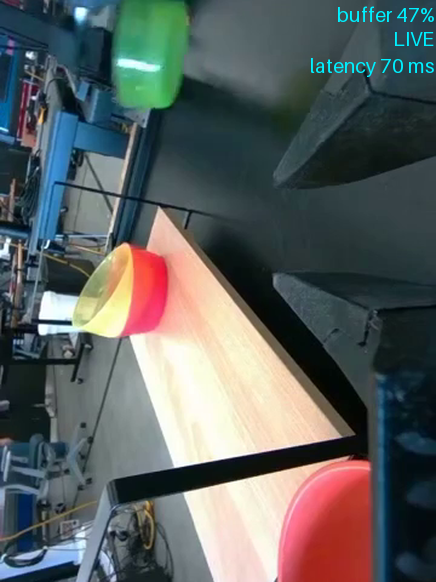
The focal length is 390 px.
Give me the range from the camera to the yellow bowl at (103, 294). 18.8 inches
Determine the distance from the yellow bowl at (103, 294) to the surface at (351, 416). 12.4 inches
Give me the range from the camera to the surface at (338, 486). 8.0 inches
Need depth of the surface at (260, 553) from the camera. 10.9 inches
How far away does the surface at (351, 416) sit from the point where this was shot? 11.3 inches
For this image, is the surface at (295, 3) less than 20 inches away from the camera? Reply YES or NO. YES
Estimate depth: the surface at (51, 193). 44.8 inches
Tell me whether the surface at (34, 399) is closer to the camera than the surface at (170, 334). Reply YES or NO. NO
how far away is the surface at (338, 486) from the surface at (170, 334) 11.3 inches
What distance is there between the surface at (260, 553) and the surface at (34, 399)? 186.7 inches
